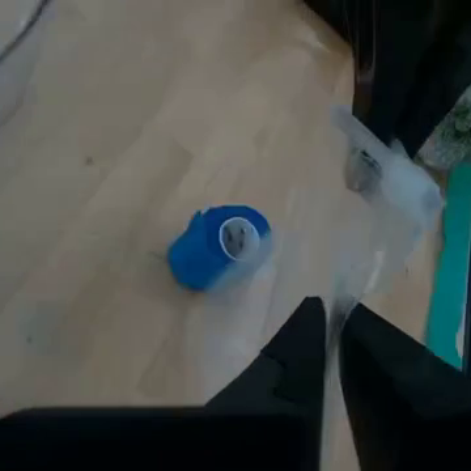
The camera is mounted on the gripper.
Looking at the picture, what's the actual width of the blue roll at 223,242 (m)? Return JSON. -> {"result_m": 0.040}
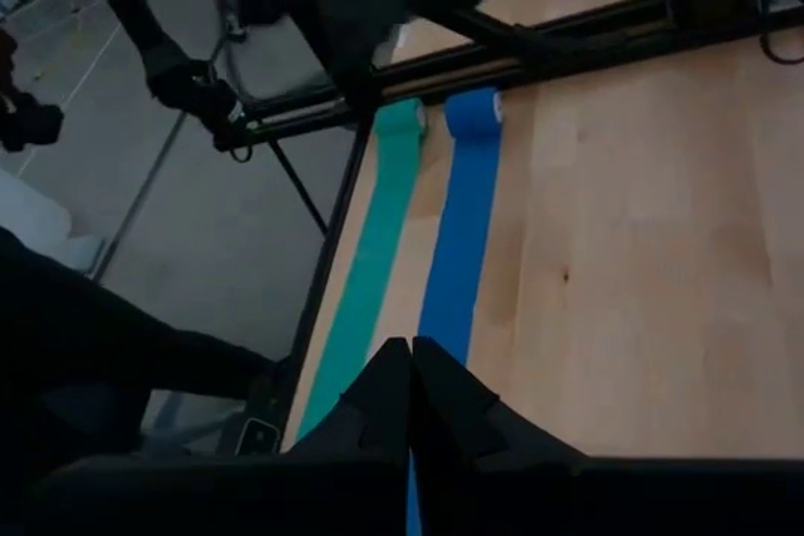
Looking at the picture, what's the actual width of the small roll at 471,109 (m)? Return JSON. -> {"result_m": 0.059}
